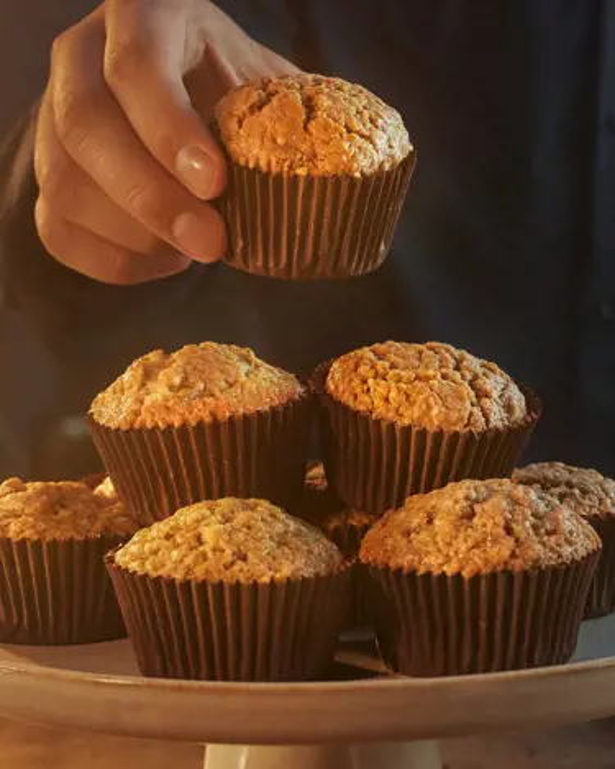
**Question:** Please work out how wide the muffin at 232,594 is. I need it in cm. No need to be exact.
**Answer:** Somewhere near 7 cm.

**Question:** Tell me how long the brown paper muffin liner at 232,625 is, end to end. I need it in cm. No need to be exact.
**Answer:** Roughly 6 cm at its longest.

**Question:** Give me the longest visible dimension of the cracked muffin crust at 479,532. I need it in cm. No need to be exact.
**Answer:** That's around 7 cm.

